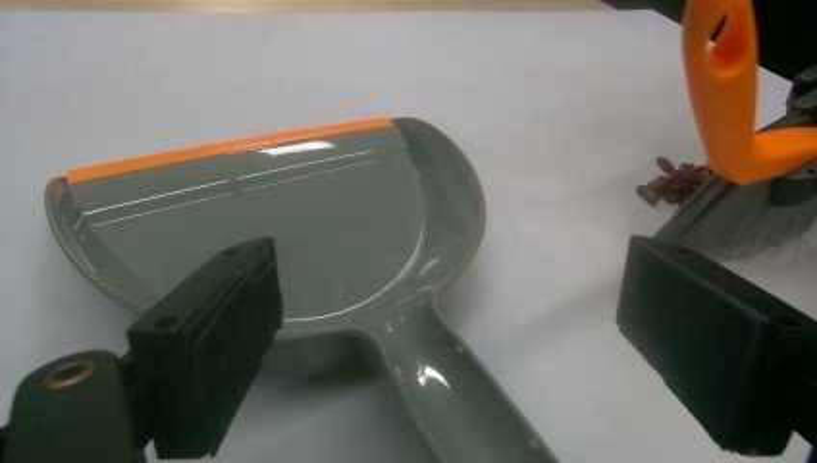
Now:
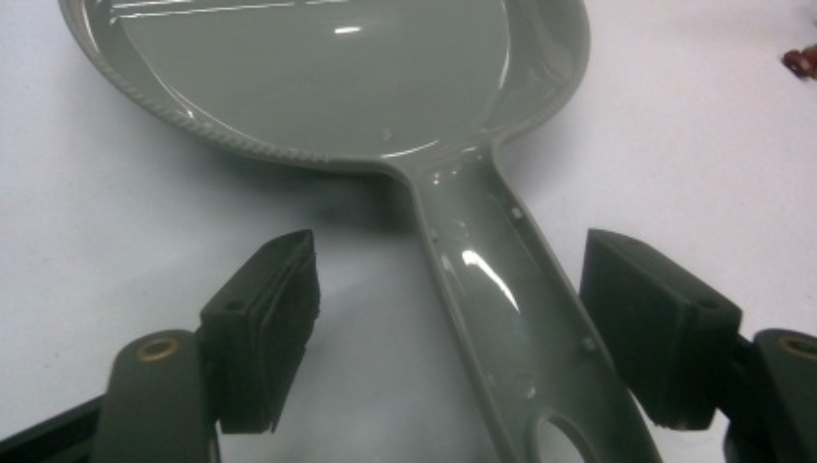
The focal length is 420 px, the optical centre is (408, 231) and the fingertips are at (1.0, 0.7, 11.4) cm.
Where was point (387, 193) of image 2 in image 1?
[349, 346]
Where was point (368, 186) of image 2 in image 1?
[333, 341]
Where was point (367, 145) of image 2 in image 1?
[327, 306]
